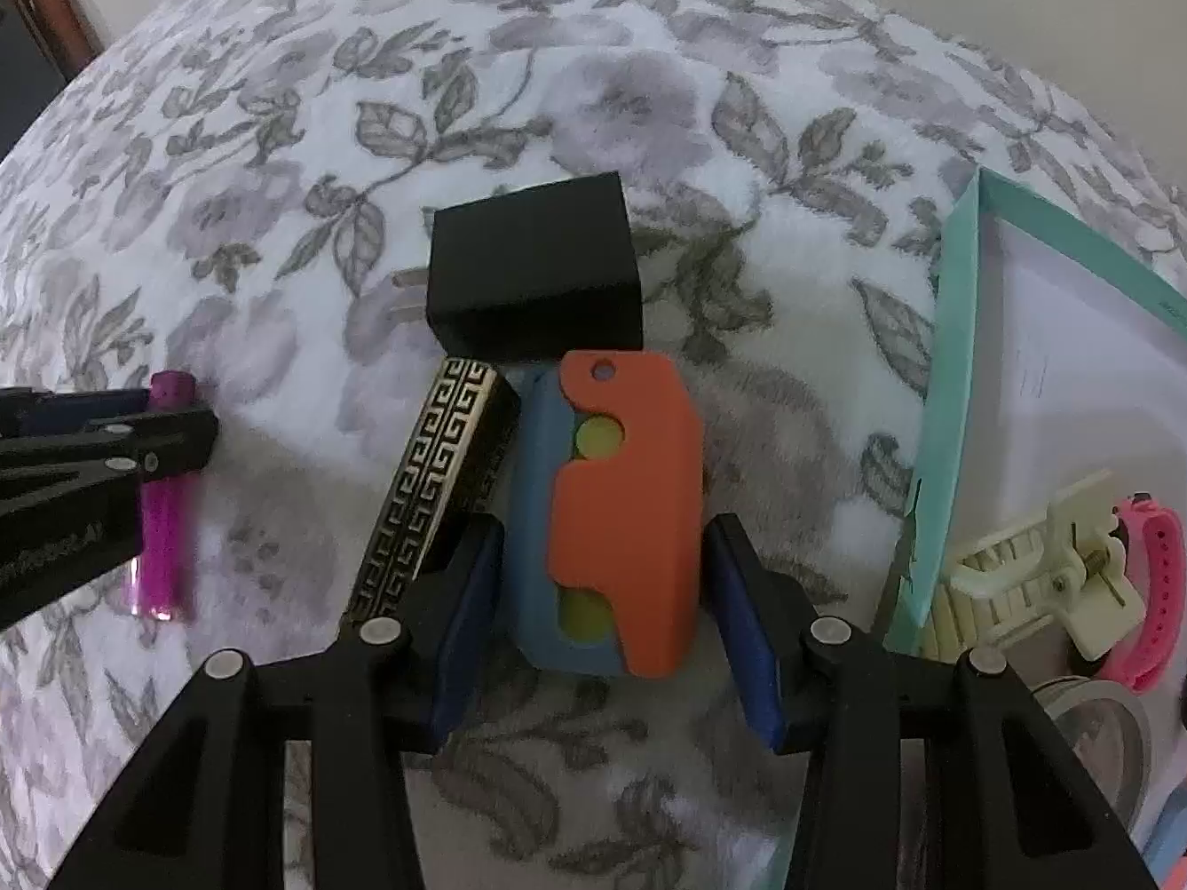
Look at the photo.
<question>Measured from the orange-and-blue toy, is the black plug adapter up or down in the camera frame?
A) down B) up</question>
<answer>B</answer>
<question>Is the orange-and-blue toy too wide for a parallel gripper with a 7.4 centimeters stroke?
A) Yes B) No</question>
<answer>B</answer>
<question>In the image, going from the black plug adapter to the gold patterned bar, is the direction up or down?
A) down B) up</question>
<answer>A</answer>
